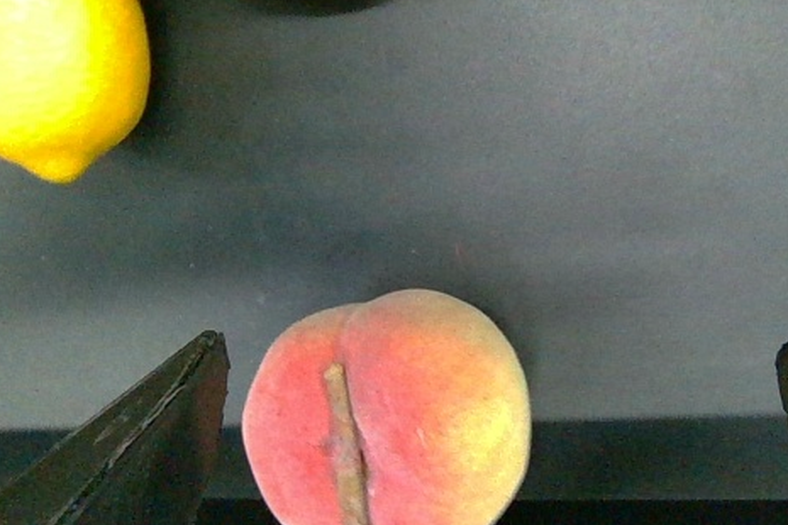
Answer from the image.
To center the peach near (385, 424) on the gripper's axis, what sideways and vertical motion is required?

0.022m to the left / 0.063m down

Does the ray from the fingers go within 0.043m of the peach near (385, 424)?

No

